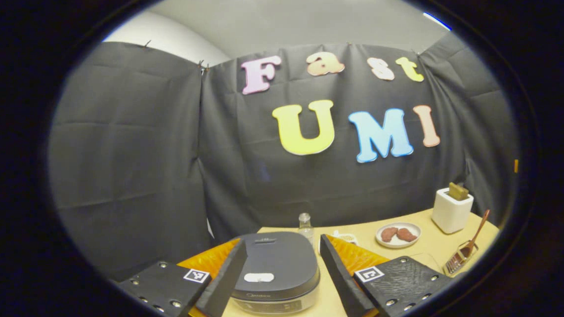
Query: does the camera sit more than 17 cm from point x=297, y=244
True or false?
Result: True.
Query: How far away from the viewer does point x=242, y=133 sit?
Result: 93.5 cm, roughly.
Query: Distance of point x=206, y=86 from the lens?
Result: That's 105.1 cm.
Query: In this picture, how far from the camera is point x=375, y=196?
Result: Looks like 75.0 cm.
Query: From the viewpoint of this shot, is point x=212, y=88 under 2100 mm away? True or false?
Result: True.
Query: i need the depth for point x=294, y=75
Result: That's 91.2 cm.
